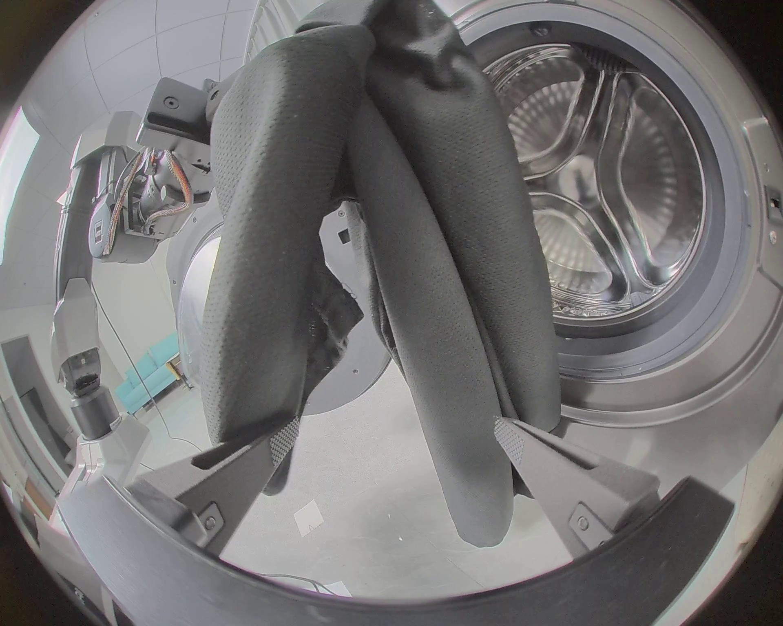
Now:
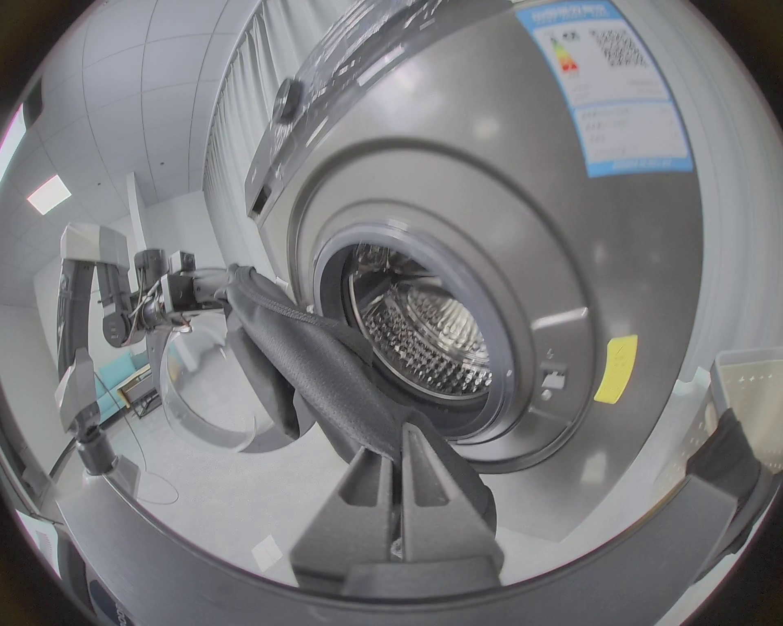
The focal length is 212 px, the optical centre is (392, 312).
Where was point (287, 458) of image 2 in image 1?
[338, 425]
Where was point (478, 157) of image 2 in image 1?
out of view
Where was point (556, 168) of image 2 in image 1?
out of view
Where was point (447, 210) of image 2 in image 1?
out of view
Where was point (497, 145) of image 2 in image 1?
out of view
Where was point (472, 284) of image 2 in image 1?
moved
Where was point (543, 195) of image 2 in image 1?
out of view
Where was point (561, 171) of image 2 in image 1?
out of view
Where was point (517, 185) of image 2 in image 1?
out of view
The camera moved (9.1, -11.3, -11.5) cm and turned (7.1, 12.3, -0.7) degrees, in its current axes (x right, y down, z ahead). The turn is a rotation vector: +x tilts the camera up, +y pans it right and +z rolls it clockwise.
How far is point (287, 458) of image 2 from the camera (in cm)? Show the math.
In image 1: (338, 425)
Lens distortion: too large to triangulate
Depth by eye ~ 67.9 cm
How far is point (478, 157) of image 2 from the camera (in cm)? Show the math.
In image 1: out of view, so can't triangulate
Depth by eye ~ 10.9 cm
